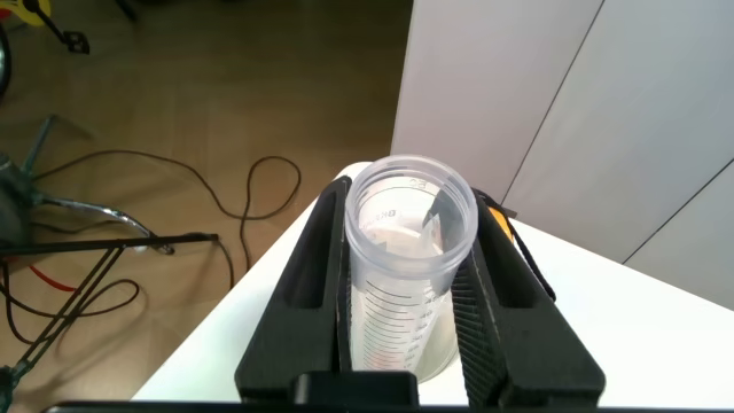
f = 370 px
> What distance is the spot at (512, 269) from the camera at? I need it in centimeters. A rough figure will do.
9
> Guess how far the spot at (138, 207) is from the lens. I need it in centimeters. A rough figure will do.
128
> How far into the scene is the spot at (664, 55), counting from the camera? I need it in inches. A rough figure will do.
30
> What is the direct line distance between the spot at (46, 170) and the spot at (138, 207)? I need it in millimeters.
436
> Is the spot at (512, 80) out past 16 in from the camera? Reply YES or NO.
YES.
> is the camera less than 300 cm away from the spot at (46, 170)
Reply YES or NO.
YES.
